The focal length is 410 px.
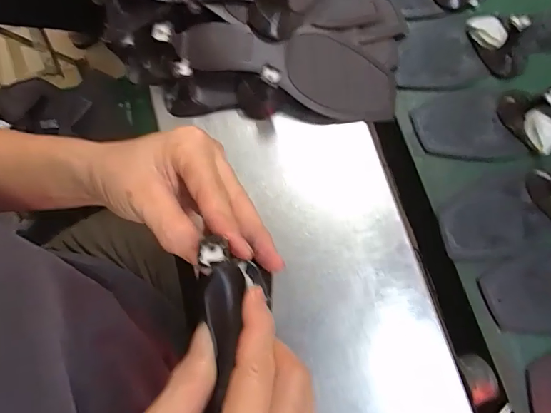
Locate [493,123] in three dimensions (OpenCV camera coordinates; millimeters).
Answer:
(226, -86, 415)

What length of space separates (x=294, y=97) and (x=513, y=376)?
325 mm

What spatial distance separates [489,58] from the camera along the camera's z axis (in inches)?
16.92

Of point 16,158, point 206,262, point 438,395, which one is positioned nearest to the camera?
point 206,262

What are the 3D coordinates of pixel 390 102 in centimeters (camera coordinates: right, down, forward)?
(11.7, -10.5, 41.3)

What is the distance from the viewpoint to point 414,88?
431 millimetres

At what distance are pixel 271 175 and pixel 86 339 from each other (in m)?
0.206

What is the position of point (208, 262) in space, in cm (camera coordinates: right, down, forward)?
(-3.6, 3.0, 22.5)

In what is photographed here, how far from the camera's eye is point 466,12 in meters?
0.453

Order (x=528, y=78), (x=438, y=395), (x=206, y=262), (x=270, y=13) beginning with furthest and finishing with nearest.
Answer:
(x=528, y=78), (x=270, y=13), (x=438, y=395), (x=206, y=262)

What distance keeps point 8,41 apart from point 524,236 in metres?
1.447

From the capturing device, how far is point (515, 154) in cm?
40.1

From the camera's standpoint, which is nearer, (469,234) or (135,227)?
(469,234)

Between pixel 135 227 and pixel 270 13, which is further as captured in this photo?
pixel 135 227

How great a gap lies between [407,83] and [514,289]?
0.234 metres

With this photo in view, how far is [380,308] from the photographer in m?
0.354

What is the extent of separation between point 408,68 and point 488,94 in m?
0.089

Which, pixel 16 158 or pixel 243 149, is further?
pixel 243 149

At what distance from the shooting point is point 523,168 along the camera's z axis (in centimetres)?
39.6

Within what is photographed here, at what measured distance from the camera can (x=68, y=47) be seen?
1.456 metres

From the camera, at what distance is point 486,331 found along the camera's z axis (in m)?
0.358

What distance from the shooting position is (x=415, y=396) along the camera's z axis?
328 millimetres
